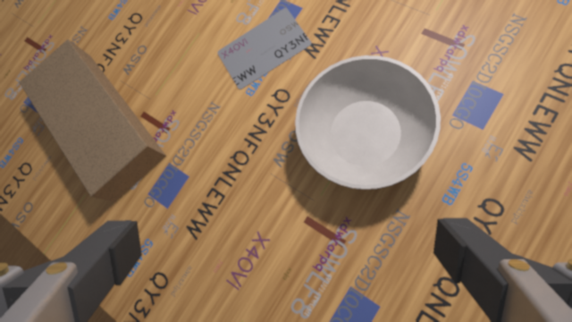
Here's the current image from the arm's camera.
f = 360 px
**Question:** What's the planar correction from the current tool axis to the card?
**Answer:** left 2.3 centimeters / up 6.3 centimeters

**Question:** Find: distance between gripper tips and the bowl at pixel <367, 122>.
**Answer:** 22.0 centimeters

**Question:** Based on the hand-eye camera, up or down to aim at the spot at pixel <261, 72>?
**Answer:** up

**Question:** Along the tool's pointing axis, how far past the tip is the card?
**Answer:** 27.4 centimeters

